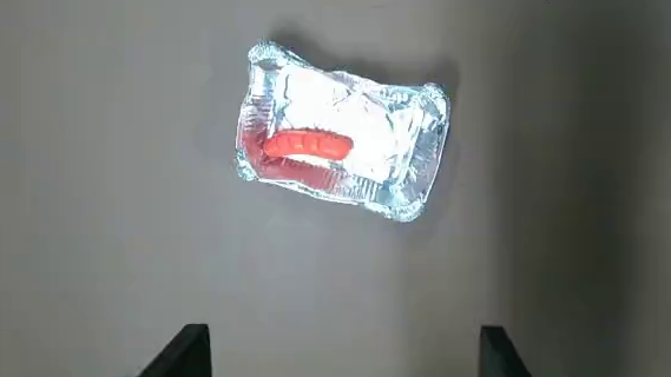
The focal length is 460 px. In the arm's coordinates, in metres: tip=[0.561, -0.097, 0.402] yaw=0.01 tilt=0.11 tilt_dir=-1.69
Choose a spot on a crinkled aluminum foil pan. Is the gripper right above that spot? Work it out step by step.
Crinkled aluminum foil pan: pixel (382, 172)
Going straight down, the gripper lands at: (376, 148)
Offset right in the picture ≈ 0.008 m
Offset up in the picture ≈ -0.028 m
Picture right, in the arm's axes = (cos(yaw), sin(yaw)) = (cos(0.01), sin(0.01)) = (1.000, 0.010)
Picture up, in the arm's axes = (-sin(yaw), cos(yaw)) = (-0.010, 1.000)
Move = offset right · picture right + offset up · picture up = 0.008 · (1.000, 0.010) + (-0.028) · (-0.010, 1.000) = (0.008, -0.028) m
Goal = tip + move = (0.561, -0.097) + (0.008, -0.028) = (0.569, -0.125) m
Distance to move = √(0.008² + (-0.028)²) = 0.029 m
Lined up (within 0.02 m)? 0.029 ≥ 0.02, so no
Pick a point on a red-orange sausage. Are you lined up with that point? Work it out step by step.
Red-orange sausage: pixel (306, 144)
Going straight down, the gripper lands at: (376, 148)
Offset right in the picture ≈ -0.081 m
Offset up in the picture ≈ 0.005 m
Picture right, in the arm's axes = (cos(yaw), sin(yaw)) = (cos(0.01), sin(0.01)) = (1.000, 0.010)
Picture up, in the arm's axes = (-sin(yaw), cos(yaw)) = (-0.010, 1.000)
Move = offset right · picture right + offset up · picture up = -0.081 · (1.000, 0.010) + 0.005 · (-0.010, 1.000) = (-0.081, 0.004) m
Goal = tip + move = (0.561, -0.097) + (-0.081, 0.004) = (0.480, -0.093) m
Distance to move = √((-0.081)² + 0.004²) = 0.081 m
Lined up (within 0.02 m)? 0.081 ≥ 0.02, so no
